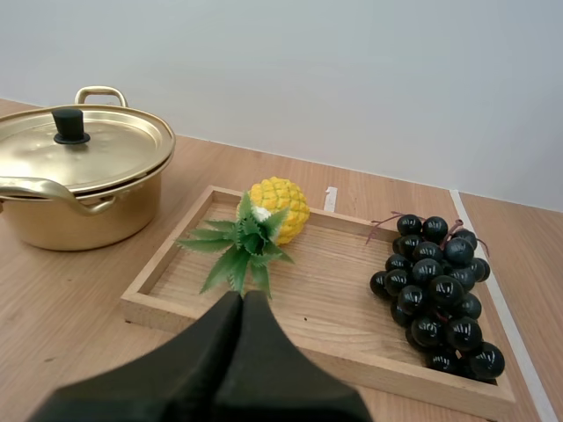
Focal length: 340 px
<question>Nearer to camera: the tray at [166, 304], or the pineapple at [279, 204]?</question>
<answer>tray</answer>
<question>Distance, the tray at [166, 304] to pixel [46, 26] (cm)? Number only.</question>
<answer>44.6</answer>
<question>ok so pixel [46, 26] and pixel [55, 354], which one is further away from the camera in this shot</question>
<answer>pixel [46, 26]</answer>
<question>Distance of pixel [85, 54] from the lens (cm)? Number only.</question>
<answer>46.1</answer>
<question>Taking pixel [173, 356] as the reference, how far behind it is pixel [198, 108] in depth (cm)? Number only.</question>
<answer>40.6</answer>
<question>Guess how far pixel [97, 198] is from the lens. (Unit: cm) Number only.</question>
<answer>25.1</answer>
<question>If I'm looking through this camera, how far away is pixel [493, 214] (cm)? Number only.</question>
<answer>43.1</answer>
